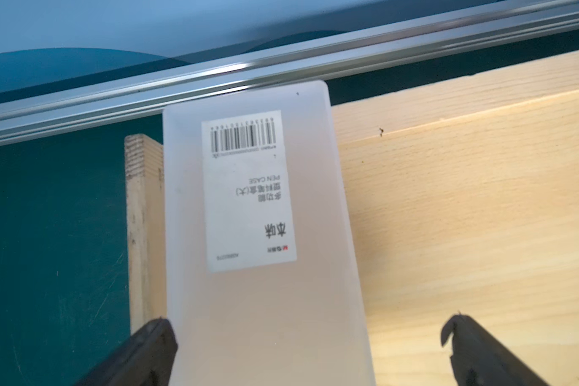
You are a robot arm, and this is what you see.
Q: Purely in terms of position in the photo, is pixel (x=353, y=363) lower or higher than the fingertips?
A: lower
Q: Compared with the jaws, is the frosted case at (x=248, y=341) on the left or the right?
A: left
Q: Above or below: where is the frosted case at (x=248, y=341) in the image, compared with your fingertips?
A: below
